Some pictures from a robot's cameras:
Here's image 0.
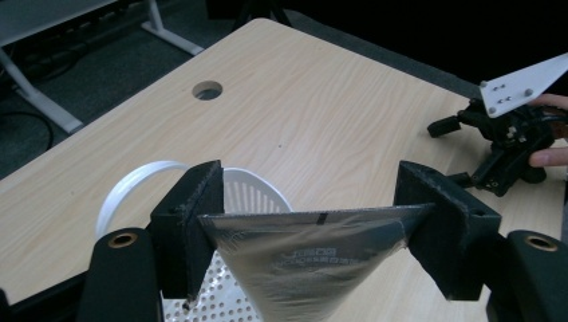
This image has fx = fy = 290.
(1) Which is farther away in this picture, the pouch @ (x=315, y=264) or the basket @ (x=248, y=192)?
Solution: basket
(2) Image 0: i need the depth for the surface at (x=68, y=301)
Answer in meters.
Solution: 0.061
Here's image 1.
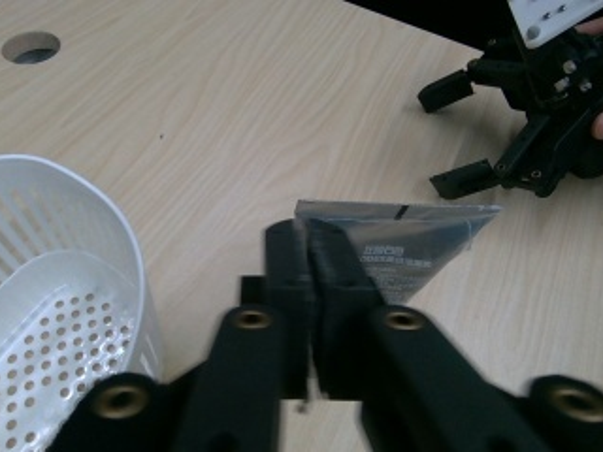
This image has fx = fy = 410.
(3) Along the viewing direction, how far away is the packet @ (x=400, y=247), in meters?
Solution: 0.121
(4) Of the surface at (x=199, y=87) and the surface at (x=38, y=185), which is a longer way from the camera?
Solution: surface at (x=199, y=87)
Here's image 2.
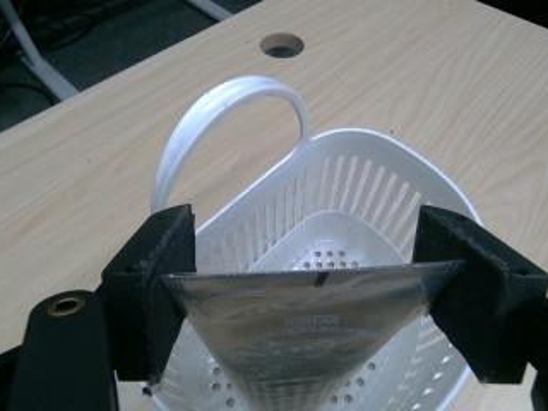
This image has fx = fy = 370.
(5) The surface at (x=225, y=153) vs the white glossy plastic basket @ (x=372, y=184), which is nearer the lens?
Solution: white glossy plastic basket @ (x=372, y=184)
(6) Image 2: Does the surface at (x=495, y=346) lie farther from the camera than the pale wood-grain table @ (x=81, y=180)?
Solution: no
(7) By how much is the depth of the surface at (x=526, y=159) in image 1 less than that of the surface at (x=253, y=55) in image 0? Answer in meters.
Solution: 0.261
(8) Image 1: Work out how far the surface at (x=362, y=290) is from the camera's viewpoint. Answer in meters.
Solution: 0.080
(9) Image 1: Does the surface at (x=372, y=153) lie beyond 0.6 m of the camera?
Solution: no
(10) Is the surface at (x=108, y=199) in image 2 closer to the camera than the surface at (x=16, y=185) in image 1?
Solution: no
